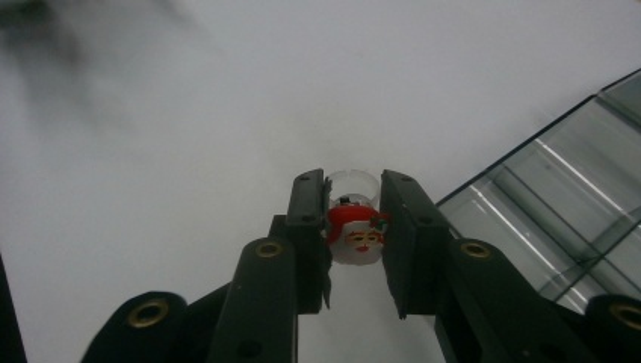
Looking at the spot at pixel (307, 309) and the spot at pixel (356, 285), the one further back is the spot at pixel (356, 285).
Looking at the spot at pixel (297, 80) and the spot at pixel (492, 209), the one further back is the spot at pixel (297, 80).
